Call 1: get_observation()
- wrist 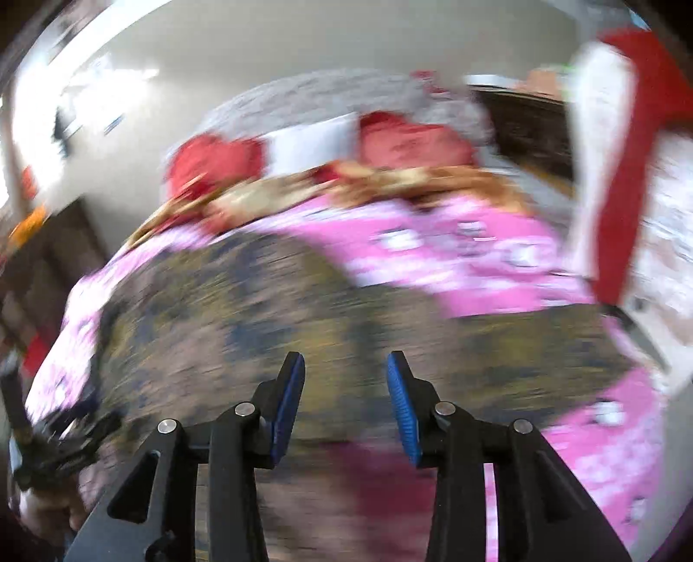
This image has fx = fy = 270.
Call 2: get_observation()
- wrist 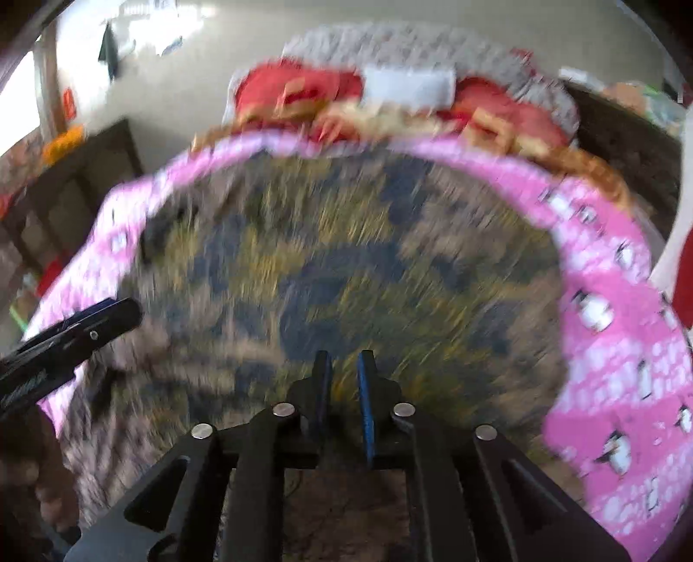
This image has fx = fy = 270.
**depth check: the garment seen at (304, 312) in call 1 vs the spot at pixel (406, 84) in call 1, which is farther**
The spot at pixel (406, 84) in call 1 is further.

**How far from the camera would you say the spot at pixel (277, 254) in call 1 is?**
Close to 0.312 m.

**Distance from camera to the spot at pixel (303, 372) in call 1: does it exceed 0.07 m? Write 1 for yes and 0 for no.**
1

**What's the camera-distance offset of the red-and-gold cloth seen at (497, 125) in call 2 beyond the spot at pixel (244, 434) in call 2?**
About 0.246 m.

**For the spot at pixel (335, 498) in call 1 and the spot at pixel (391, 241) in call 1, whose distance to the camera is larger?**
The spot at pixel (391, 241) in call 1 is the more distant one.

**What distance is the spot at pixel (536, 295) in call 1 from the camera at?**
It's roughly 0.259 m from the lens.

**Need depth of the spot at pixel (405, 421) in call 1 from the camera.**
0.077 m, roughly.

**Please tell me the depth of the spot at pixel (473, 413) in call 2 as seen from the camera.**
I'd estimate 0.130 m.

